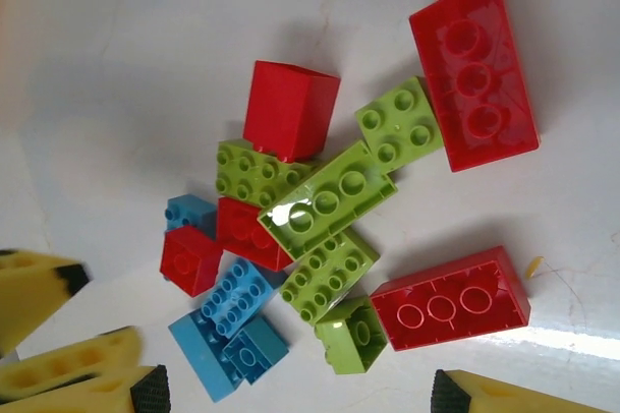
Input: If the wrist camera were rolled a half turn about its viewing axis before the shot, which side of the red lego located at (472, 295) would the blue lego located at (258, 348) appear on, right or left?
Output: right
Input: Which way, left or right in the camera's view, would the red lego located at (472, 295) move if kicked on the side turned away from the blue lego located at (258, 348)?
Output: left
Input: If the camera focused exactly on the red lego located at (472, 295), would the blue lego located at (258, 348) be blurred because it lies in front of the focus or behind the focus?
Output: behind the focus
